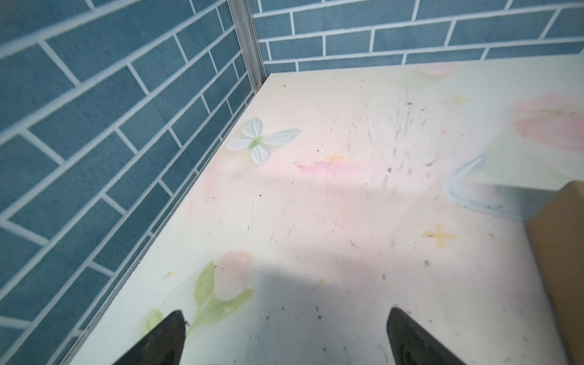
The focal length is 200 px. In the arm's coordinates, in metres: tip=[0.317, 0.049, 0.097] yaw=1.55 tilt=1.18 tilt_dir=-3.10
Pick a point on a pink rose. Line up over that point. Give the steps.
Pink rose: pixel (234, 266)
Where the gripper would land: (296, 346)
Offset right in the image ~ -0.059 m
Offset up in the image ~ 0.064 m
Image right, in the arm's axes = (cos(yaw), sin(yaw)) = (cos(1.55), sin(1.55)) = (0.021, 1.000)
Image up, in the arm's axes = (-sin(yaw), cos(yaw)) = (-1.000, 0.021)
Move = offset right * image right + offset up * image up = -0.059 * (0.021, 1.000) + 0.064 * (-1.000, 0.021) = (-0.065, -0.058) m
New position = tip + move = (0.317, 0.049) + (-0.065, -0.058) = (0.252, -0.009) m
Length of the move = sqrt((-0.065)**2 + (-0.058)**2) = 0.087 m
Lined up to begin with (within 0.02 m)? 0.087 >= 0.02, so no
